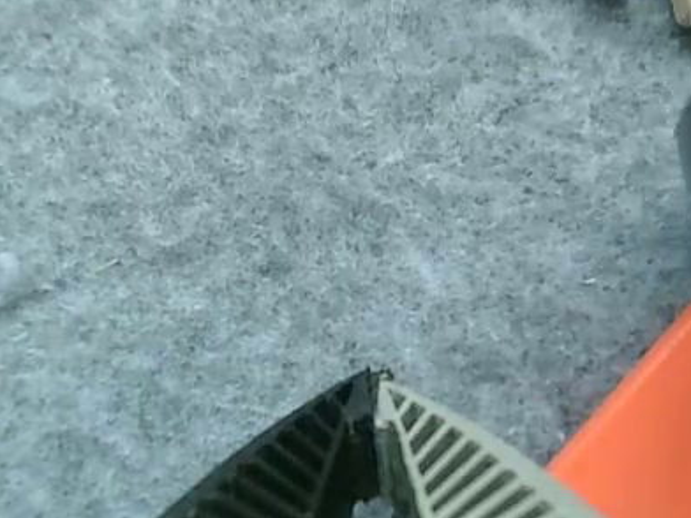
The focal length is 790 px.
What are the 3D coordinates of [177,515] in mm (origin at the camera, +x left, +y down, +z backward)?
(19, 30, -93)

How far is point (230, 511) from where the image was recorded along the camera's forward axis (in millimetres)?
94

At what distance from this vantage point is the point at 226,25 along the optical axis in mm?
142

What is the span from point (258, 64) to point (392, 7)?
0.082 ft

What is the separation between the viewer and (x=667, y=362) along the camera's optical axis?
0.117 meters

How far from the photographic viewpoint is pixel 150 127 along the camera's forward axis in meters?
0.142

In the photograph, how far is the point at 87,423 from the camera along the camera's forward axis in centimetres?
13.8

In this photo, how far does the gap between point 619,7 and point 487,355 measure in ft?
0.205

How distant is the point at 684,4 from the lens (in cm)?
12.3

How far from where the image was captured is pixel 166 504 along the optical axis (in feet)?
0.445

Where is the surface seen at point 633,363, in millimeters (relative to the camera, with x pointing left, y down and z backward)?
(-47, 17, -126)

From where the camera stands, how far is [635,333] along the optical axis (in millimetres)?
126

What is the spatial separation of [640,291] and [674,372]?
0.62 inches

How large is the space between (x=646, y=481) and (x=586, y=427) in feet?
0.038

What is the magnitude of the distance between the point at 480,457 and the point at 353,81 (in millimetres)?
70

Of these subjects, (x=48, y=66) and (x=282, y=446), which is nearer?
(x=282, y=446)

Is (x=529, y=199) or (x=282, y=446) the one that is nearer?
(x=282, y=446)

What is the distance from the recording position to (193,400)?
0.136 meters

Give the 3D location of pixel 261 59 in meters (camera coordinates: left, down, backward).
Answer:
(0.014, -0.034, -0.140)

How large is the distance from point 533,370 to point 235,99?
2.70 inches

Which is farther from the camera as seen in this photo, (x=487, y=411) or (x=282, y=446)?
(x=487, y=411)
